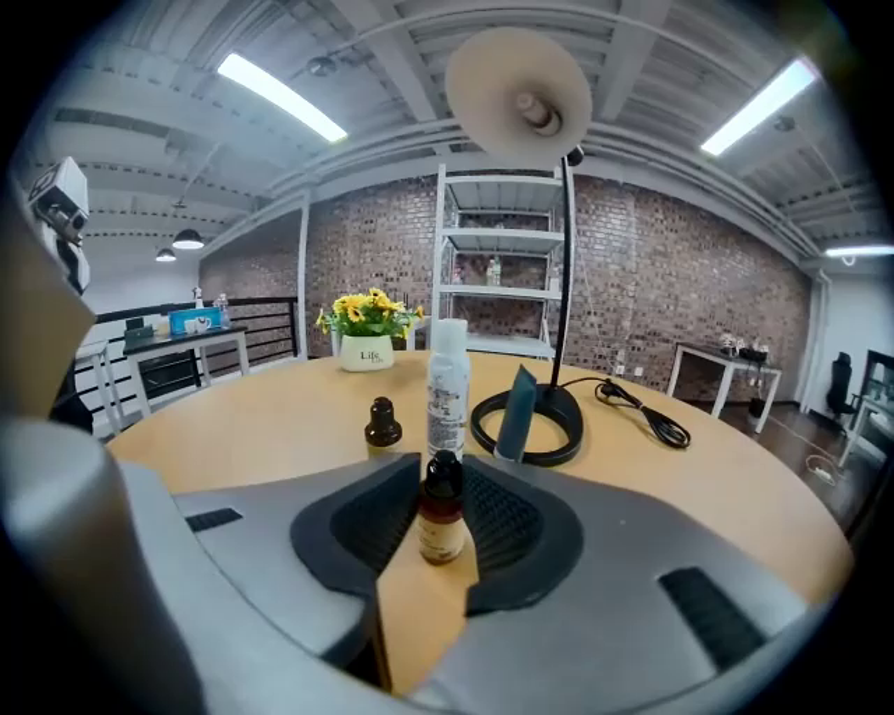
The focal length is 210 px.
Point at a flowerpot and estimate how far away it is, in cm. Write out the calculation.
Position in the image: (366, 359)
Endpoints: (340, 354), (393, 354)
Size in pixels = 393 − 340 = 53 px
Real size ≈ 12.3 cm
Depth = focal length × real size / size in pixels = 210 × 12.3 / 53 = 48.7 cm
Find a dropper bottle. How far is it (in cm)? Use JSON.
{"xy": [443, 521], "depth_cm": 10.1}
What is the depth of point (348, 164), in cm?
192.1
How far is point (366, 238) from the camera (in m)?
2.397
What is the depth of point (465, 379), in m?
0.183
